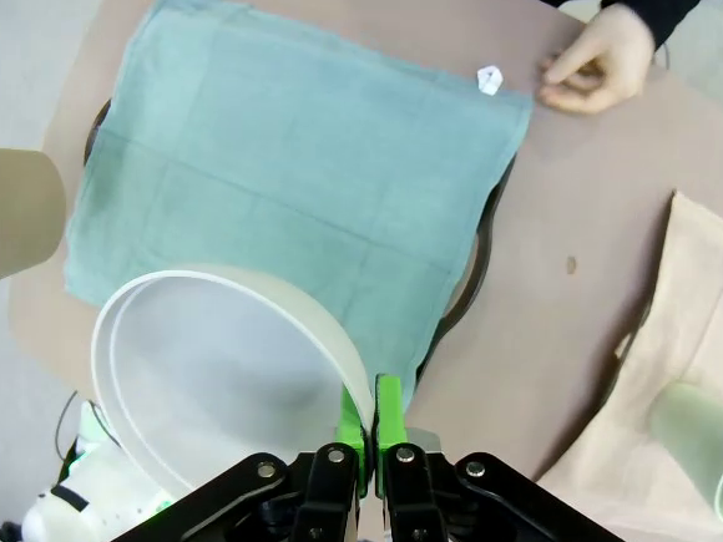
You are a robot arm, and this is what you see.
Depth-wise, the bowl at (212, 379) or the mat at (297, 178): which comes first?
the bowl
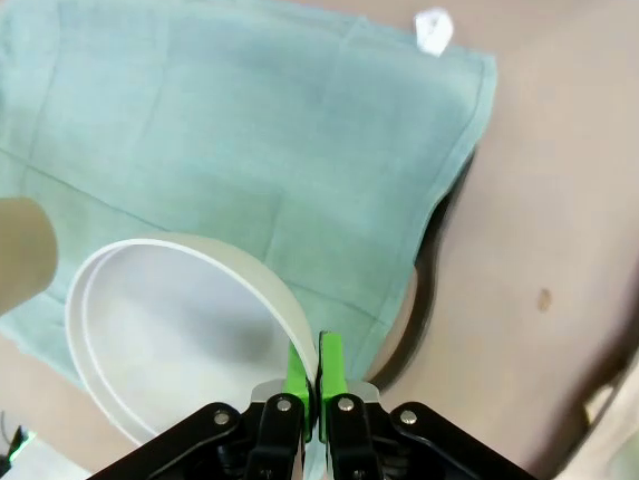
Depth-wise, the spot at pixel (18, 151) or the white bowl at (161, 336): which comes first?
the white bowl at (161, 336)
